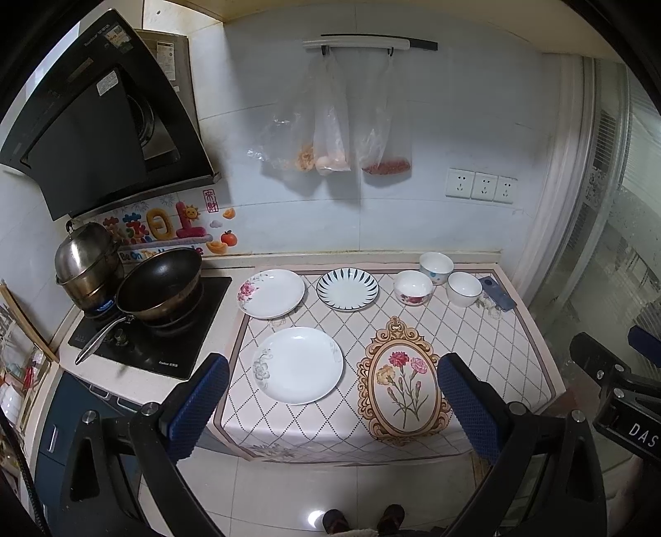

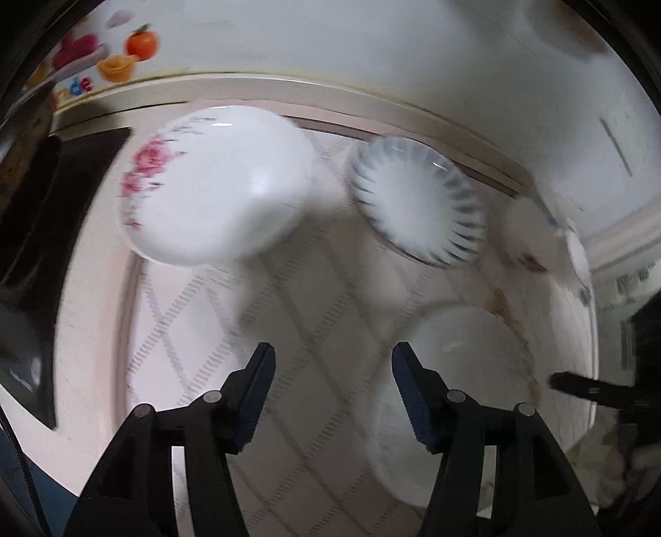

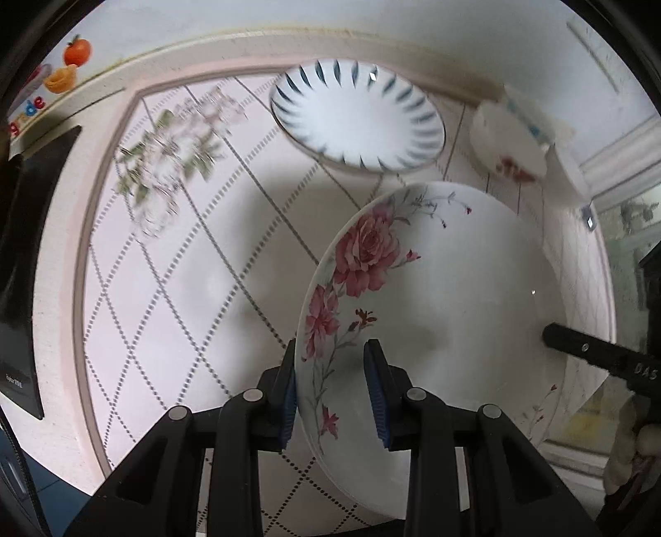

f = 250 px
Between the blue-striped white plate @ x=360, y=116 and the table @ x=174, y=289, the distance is 25.4 cm.
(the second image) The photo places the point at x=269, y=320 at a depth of 21.9 cm.
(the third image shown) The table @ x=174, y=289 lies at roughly 17.4 cm from the camera.
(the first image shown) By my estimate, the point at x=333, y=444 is 46.8 cm from the camera.
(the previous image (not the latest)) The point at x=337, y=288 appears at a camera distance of 24.3 cm.
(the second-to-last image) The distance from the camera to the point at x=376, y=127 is 33.0 cm.
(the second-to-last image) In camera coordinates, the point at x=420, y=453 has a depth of 18.7 cm.
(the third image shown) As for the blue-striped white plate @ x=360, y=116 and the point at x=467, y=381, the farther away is the blue-striped white plate @ x=360, y=116.
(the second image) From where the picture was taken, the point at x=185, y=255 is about 21.7 cm away.
